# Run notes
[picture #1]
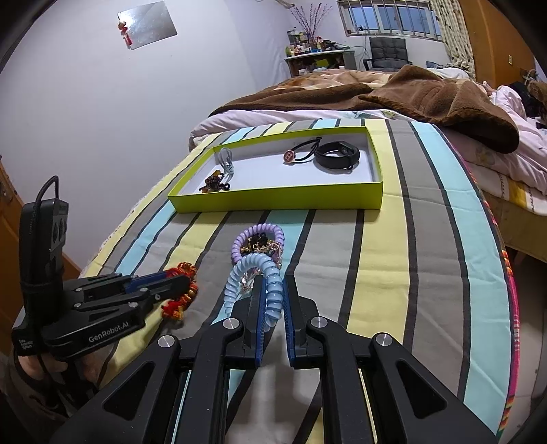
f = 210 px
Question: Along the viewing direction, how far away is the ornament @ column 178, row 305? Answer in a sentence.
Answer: It's roughly 16.6 cm from the lens.

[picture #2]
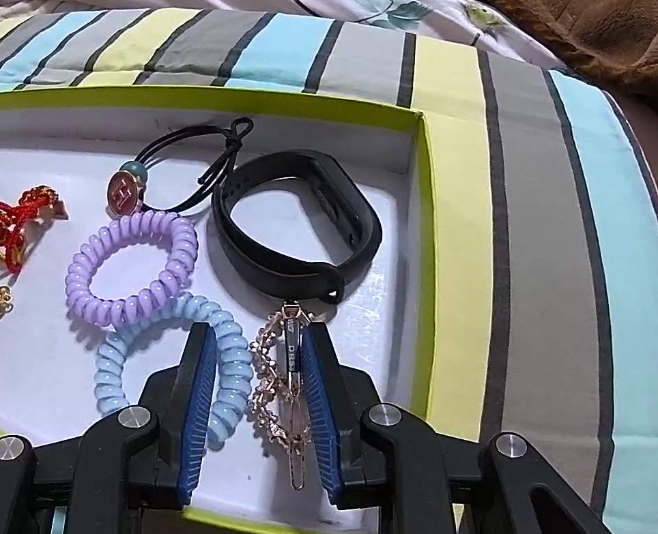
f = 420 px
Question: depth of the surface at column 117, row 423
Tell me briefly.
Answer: 7.2 cm.

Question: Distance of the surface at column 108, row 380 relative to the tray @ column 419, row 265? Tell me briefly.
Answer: About 10.7 cm, straight-line.

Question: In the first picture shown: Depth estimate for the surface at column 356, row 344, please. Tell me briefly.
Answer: Around 6.5 cm.

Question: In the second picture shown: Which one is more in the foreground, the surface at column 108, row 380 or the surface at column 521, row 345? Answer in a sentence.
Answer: The surface at column 108, row 380 is nearer.

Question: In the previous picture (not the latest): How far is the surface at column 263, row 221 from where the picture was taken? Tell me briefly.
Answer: 23.0 cm.

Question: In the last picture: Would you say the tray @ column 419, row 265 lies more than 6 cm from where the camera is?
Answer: Yes

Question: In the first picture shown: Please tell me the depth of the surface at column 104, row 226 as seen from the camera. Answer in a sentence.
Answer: It's about 101.7 cm away.

